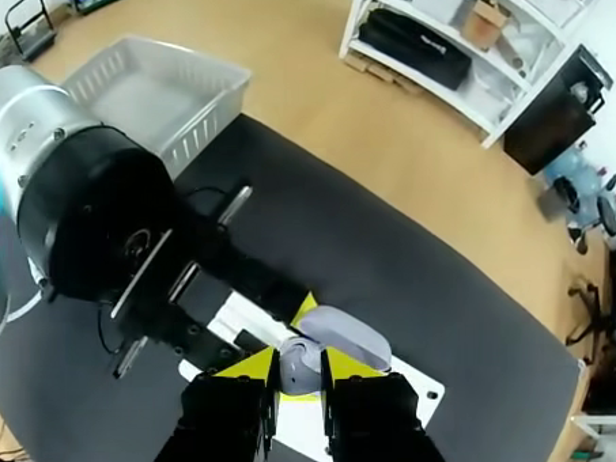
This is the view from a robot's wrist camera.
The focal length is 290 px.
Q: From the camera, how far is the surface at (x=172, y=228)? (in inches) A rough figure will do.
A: 5
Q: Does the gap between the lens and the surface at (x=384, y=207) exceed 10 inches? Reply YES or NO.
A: YES
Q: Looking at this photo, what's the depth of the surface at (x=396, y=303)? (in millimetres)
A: 349
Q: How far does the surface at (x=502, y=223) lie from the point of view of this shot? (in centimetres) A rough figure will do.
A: 139
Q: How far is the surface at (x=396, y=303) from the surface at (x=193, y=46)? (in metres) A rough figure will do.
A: 2.06
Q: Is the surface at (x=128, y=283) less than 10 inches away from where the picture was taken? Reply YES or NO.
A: YES
